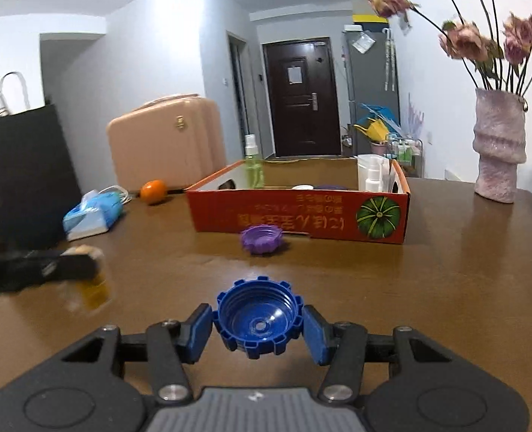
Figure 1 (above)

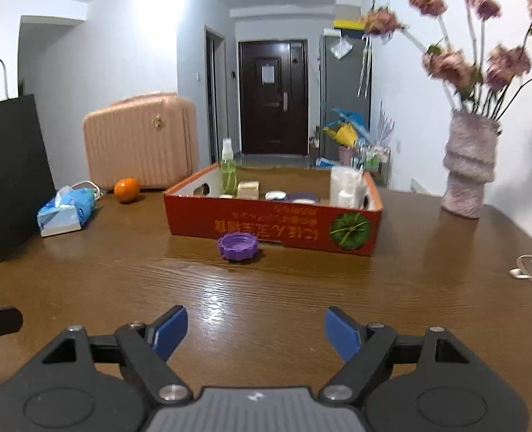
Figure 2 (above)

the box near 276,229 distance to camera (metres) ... 0.398
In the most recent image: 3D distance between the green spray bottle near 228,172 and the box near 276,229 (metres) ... 0.224
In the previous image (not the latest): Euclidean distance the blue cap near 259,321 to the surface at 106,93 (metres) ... 3.860
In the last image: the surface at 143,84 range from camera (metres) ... 2.600
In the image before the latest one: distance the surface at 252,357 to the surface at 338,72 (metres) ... 4.918
